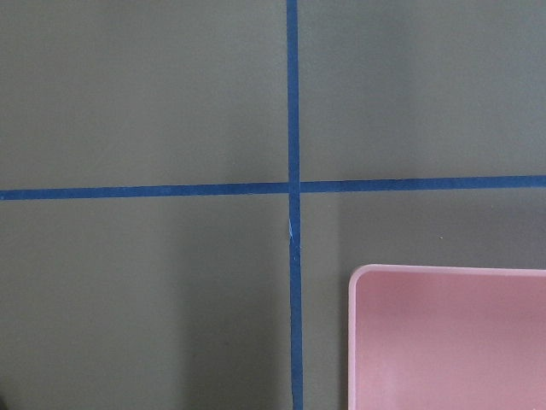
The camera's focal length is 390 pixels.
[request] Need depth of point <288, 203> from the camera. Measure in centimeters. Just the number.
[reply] 36.3
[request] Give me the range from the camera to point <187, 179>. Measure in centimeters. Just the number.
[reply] 37.4
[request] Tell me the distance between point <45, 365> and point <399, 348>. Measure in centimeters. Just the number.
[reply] 33.0
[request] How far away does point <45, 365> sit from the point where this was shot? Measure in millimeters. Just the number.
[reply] 377
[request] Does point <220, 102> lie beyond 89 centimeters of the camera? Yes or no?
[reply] No
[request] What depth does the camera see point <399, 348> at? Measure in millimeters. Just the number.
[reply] 339
